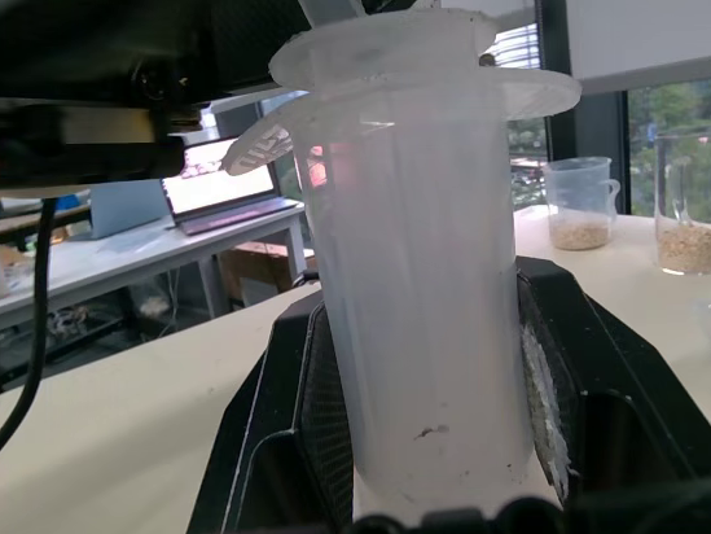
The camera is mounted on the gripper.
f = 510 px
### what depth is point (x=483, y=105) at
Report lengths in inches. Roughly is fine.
It's roughly 3 inches from the lens.

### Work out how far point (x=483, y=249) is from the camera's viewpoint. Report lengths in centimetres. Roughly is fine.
It's 7 centimetres away.

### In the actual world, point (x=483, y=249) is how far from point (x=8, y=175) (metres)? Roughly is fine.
It's about 0.08 metres.

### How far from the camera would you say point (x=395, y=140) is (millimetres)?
I'd say 70 millimetres.

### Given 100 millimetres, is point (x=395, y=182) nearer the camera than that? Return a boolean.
True

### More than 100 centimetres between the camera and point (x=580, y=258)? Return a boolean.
False

